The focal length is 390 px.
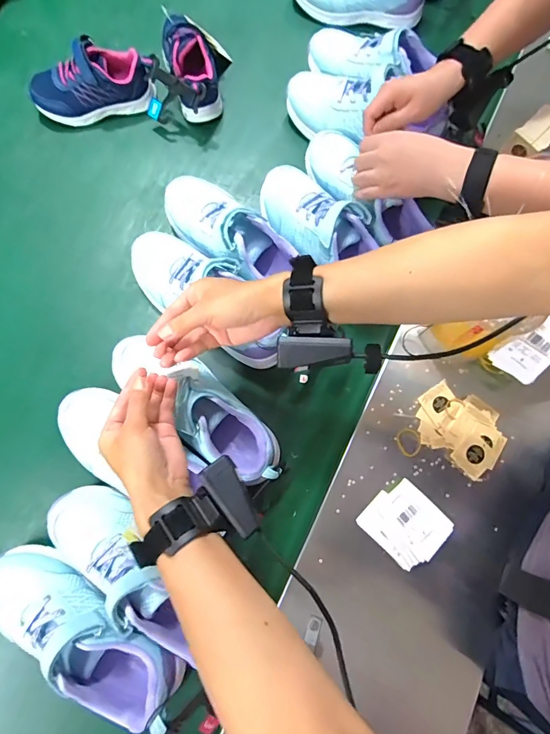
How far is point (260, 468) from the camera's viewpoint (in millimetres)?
422

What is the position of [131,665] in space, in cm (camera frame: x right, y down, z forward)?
(-16.0, 33.2, 43.7)

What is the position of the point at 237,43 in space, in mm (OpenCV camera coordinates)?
(-63, -547, 663)

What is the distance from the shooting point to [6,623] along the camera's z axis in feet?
1.31

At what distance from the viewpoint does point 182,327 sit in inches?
14.65

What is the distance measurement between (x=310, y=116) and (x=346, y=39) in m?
0.13

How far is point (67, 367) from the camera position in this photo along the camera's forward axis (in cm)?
54.2

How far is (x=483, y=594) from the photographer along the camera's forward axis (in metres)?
0.48

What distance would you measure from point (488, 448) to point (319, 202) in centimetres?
37.7

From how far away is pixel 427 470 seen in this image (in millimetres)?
483

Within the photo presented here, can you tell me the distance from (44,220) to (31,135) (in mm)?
136

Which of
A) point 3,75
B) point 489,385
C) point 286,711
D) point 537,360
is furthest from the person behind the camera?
point 3,75

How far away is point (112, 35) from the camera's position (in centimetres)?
67.7

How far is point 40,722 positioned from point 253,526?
0.37 meters

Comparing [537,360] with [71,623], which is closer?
[71,623]

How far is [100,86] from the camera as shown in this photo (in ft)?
1.83

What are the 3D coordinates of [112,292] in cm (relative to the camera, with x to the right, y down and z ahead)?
(-23.0, -10.6, 55.6)

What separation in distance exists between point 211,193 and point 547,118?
48.3cm

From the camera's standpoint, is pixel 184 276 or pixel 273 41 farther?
pixel 273 41

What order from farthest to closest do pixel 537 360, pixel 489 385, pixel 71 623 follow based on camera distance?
pixel 489 385, pixel 537 360, pixel 71 623

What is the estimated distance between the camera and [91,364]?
540mm

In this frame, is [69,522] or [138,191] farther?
[138,191]

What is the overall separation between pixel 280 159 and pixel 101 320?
0.36 meters
